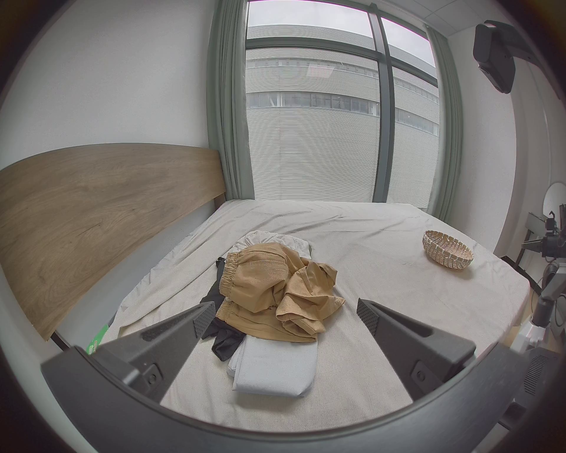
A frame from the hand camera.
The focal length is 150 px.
Depth-wise, which is further back, point (262,119) or point (361,251)?
[a] point (361,251) [b] point (262,119)
Answer: b
Please report the distance between the lens and point (278,125).
[a] 3.82 m [b] 6.60 m [c] 2.21 m [d] 1.28 m
Answer: d
Of point (396,182) and point (397,236), is the latter farther from the camera?
[a] Yes [b] No
Answer: b
Tell me how far into the scene point (266,90) sits, measured from the camera.
[a] 1.15 m [b] 0.54 m
Answer: a
Depth estimate for point (323,194), please.
[a] 0.84 m [b] 2.77 m [c] 1.52 m
Answer: c
I'd like to know the distance between point (361,251) and point (266,90).
[a] 4.92 m [b] 8.71 m [c] 1.57 m [d] 2.78 m
Answer: c
